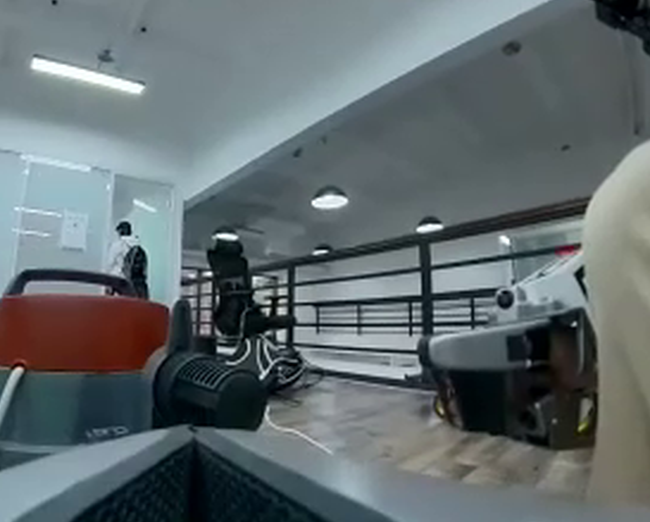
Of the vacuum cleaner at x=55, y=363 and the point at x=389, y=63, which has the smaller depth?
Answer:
The vacuum cleaner at x=55, y=363
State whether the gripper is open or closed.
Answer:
I can't tell whether the gripper is open or closed, because no fingers or jaws can be clearly made out in this view.
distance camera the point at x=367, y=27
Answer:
9.5 feet
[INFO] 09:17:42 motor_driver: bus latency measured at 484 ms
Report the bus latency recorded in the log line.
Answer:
The recorded bus latency is 484 ms.
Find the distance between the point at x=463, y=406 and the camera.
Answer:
1.1 feet
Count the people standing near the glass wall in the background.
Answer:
There is one person near the glass wall.
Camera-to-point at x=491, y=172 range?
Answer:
22.9 feet
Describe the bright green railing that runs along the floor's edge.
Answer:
The railing along the floor's edge is dark, nearly black, rather than bright green.
